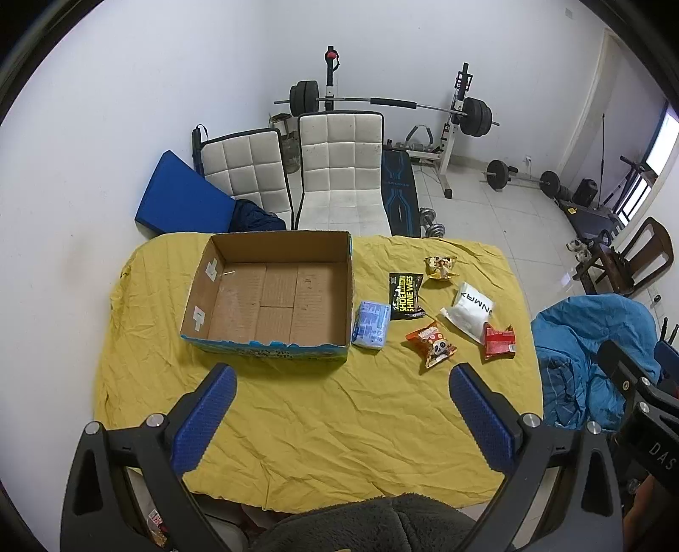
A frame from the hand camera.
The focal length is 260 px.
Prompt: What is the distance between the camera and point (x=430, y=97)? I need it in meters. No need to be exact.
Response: 1.7 m from the camera.

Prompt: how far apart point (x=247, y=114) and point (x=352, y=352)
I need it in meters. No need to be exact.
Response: Just about 1.7 m.

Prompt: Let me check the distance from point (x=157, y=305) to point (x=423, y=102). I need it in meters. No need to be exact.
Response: roughly 2.4 m

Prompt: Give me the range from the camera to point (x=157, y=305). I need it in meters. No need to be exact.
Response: It's roughly 0.6 m from the lens.

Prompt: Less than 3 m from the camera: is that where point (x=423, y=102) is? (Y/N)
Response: Y.

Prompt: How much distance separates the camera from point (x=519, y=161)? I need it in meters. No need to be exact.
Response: I'd estimate 2.1 m.

